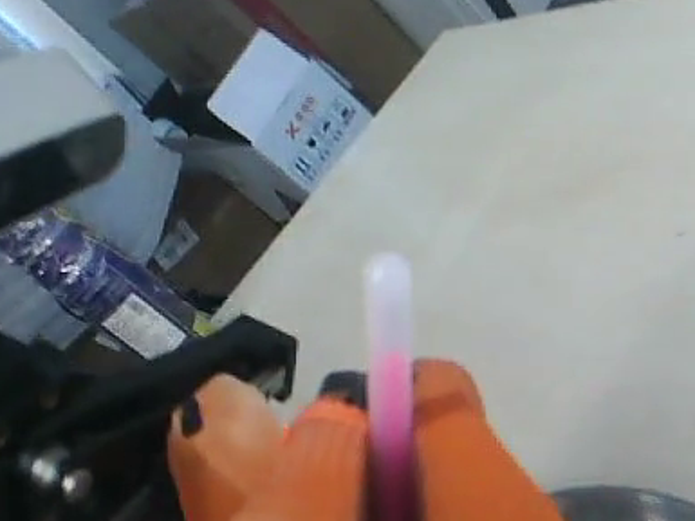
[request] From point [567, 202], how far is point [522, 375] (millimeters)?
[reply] Roughly 143 millimeters.
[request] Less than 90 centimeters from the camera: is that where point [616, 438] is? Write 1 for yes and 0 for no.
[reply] 1
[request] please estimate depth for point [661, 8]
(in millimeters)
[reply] Somewhere near 688 millimeters.
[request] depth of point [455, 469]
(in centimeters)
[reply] Around 8.9 centimeters.
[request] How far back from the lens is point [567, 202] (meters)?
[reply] Around 0.609 meters.
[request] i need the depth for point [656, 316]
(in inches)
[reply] About 18.9 inches from the camera.
